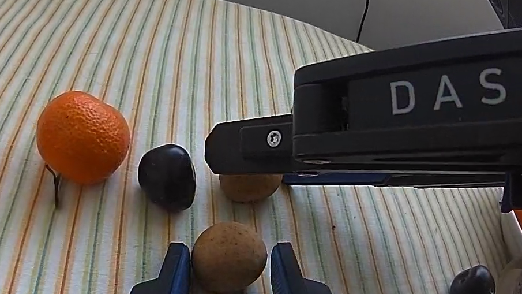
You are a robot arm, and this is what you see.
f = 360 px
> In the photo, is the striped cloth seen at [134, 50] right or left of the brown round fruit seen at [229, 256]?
left
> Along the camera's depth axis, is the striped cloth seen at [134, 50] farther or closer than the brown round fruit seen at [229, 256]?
farther
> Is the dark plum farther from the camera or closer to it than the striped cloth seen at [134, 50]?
closer
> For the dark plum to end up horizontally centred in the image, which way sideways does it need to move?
right
